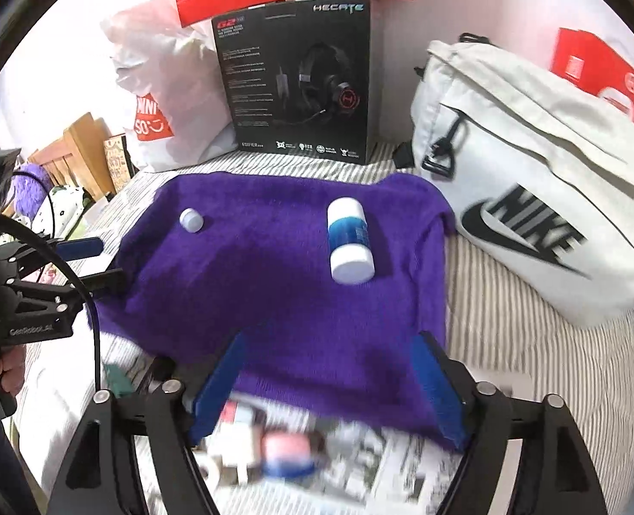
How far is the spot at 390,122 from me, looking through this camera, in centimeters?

Approximately 36.8 centimeters.

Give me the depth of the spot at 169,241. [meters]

Approximately 0.285 meters.

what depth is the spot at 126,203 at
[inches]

Approximately 14.4 inches.

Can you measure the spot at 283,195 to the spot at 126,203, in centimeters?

Approximately 30.4 centimeters.

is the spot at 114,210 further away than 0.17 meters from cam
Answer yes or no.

Yes.

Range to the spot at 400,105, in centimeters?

Approximately 33.7 centimeters.

